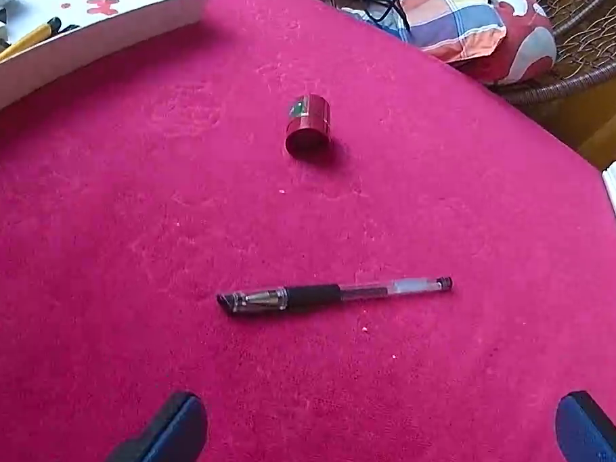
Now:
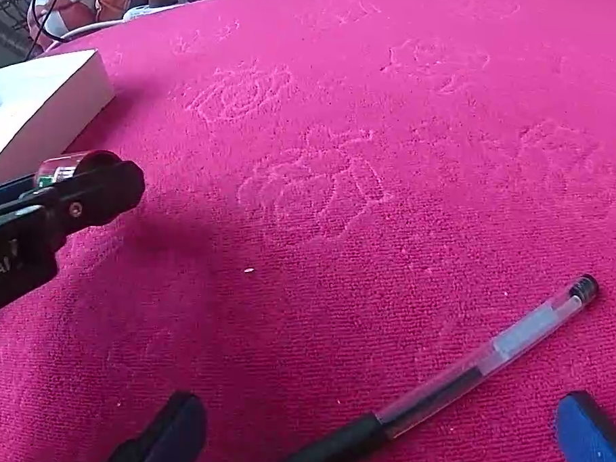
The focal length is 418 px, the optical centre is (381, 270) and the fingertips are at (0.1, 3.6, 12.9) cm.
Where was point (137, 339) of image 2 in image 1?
[199, 193]
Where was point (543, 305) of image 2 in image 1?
[422, 278]
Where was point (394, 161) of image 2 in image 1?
[371, 177]
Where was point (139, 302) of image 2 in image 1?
[205, 173]
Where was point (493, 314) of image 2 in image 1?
[398, 272]
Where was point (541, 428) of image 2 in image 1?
[405, 332]
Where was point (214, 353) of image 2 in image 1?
[251, 224]
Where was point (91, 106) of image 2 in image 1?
[180, 20]
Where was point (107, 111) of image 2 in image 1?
[188, 31]
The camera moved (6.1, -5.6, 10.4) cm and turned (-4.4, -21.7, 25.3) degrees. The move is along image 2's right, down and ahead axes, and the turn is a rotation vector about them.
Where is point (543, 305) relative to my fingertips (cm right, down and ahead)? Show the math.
Same point in image 1: (422, 278)
Lens distortion: small
Without the rotation = (422, 278) rotated by (4.4, 21.7, -25.3) degrees = (583, 187)
Shift in y = 187 − 305 = -118 px
Pixels from centre = 187 − 270 = -83 px
Depth = (focal length × move down − pixels from centre × move ahead) ÷ shift = (418 × (-5.6) − (-83) × 10.4) ÷ (-118) = (-2340.8 − (-863.2)) ÷ (-118) = -1477.6 ÷ (-118) = 12.5 cm
Right of the camera ≈ 5.1 cm
Down from the camera ≈ 1.1 cm
From the fingertips = (right, down, depth) − fingertips = (5.1, 1.1, 12.5) − (0.1, 3.6, 12.9) = (5.0, -2.5, -0.4) cm
Would the fingertips close on that exact spot? no
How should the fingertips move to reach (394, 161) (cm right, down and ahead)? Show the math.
Same point in image 1: (371, 177)
Lens distortion: small
Without the rotation = (371, 177) rotated by (4.4, 21.7, -25.3) degrees = (481, 116)
Shift in x = 481 − 394 = 87 px
Pixels from centre = 481 − 381 = 100 px
Depth = (focal length × move right − pixels from centre × move ahead) ÷ shift = (418 × 6.1 − 100 × 10.4) ÷ 87 = (2549.8 − 1040) ÷ 87 = 1509.8 ÷ 87 = 17.4 cm
Right of the camera ≈ 0.6 cm
Down from the camera ≈ -4.7 cm
From the fingertips = (right, down, depth) − fingertips = (0.6, -4.7, 17.4) − (0.1, 3.6, 12.9) = (0.5, -8.3, 4.5) cm
Would the fingertips close on that exact spot? no
